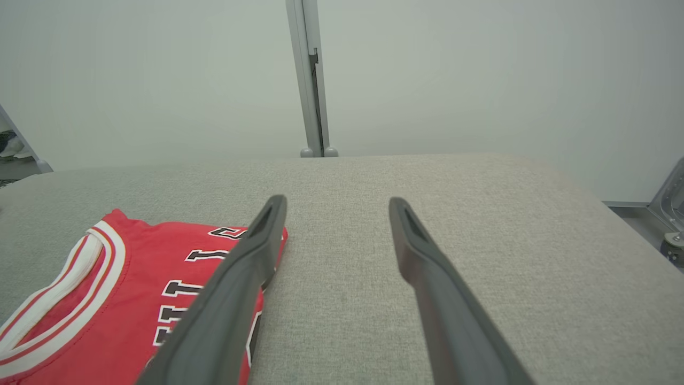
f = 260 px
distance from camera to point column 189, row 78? 0.671 meters.
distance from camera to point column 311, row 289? 0.233 meters.
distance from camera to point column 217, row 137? 0.761 meters.
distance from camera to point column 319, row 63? 0.626 meters.
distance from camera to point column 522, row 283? 0.228 meters.
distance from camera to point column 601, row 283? 0.222 meters.
